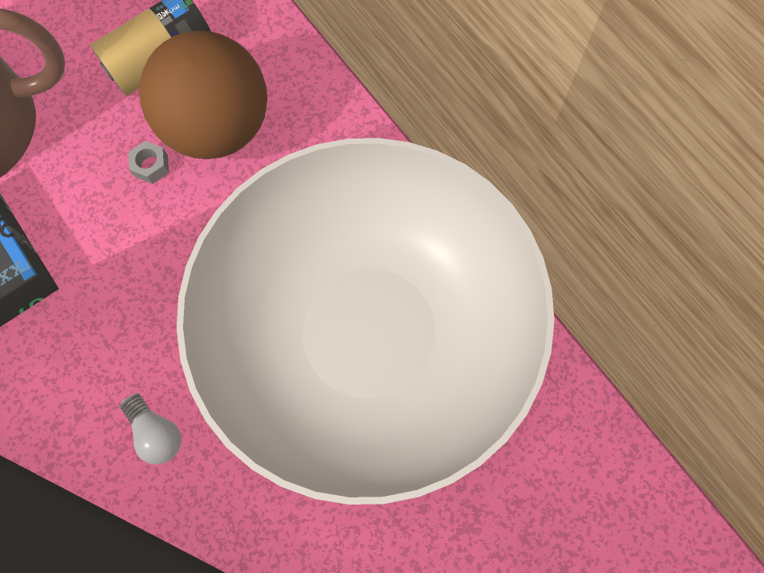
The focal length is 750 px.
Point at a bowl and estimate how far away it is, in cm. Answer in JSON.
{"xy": [365, 321], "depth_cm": 39.5}
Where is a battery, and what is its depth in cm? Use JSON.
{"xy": [143, 38], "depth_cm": 41.4}
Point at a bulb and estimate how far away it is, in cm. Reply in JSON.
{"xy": [151, 431], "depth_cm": 36.4}
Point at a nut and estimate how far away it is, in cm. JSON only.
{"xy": [143, 154], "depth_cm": 42.4}
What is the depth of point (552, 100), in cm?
54.3
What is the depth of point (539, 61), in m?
0.53
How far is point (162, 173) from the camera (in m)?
0.42
